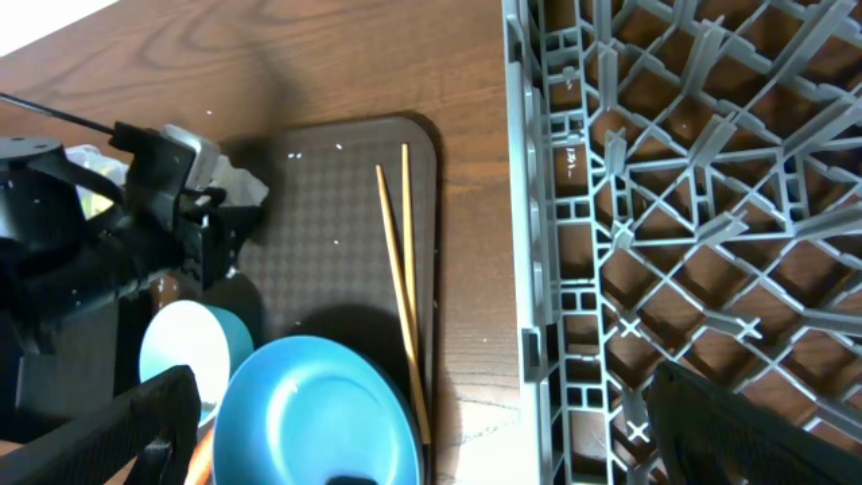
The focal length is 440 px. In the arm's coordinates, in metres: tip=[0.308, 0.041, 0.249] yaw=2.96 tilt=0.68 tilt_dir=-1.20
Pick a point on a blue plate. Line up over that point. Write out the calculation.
Blue plate: at (315, 426)
Going straight down, the gripper lands at: (546, 337)
Error right in the image ≈ -0.219 m
Error up in the image ≈ -0.094 m
Image right, in the arm's axes = (cos(yaw), sin(yaw)) = (cos(2.96), sin(2.96)) = (-0.984, 0.181)
Image up, in the arm's axes = (-sin(yaw), cos(yaw)) = (-0.181, -0.984)
Move = error right × image right + error up × image up = -0.219 × (-0.984, 0.181) + (-0.094) × (-0.181, -0.984) = (0.233, 0.053) m
Goal = tip + move = (0.308, 0.041) + (0.233, 0.053) = (0.541, 0.094) m
Length of the move = √(0.233² + 0.053²) = 0.239 m
Lined up before moving (within 0.02 m)? 0.239 ≥ 0.02, so no
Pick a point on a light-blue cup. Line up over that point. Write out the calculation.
Light-blue cup: at (195, 336)
Going straight down, the gripper lands at: (546, 337)
Error right in the image ≈ -0.358 m
Error up in the image ≈ -0.017 m
Image right, in the arm's axes = (cos(yaw), sin(yaw)) = (cos(2.96), sin(2.96)) = (-0.984, 0.181)
Image up, in the arm's axes = (-sin(yaw), cos(yaw)) = (-0.181, -0.984)
Move = error right × image right + error up × image up = -0.358 × (-0.984, 0.181) + (-0.017) × (-0.181, -0.984) = (0.355, -0.048) m
Goal = tip + move = (0.308, 0.041) + (0.355, -0.048) = (0.663, -0.007) m
Length of the move = √(0.355² + (-0.048)²) = 0.358 m
Lined up before moving (within 0.02 m)? 0.358 ≥ 0.02, so no
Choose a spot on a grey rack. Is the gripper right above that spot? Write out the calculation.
Grey rack: at (758, 174)
Going straight down, the gripper lands at: (546, 337)
Error right in the image ≈ 0.130 m
Error up in the image ≈ 0.105 m
Image right, in the arm's axes = (cos(yaw), sin(yaw)) = (cos(2.96), sin(2.96)) = (-0.984, 0.181)
Image up, in the arm's axes = (-sin(yaw), cos(yaw)) = (-0.181, -0.984)
Move = error right × image right + error up × image up = 0.130 × (-0.984, 0.181) + 0.105 × (-0.181, -0.984) = (-0.147, -0.080) m
Goal = tip + move = (0.308, 0.041) + (-0.147, -0.080) = (0.161, -0.039) m
Length of the move = √((-0.147)² + (-0.080)²) = 0.167 m
Lined up (within 0.02 m)? 0.167 ≥ 0.02, so no
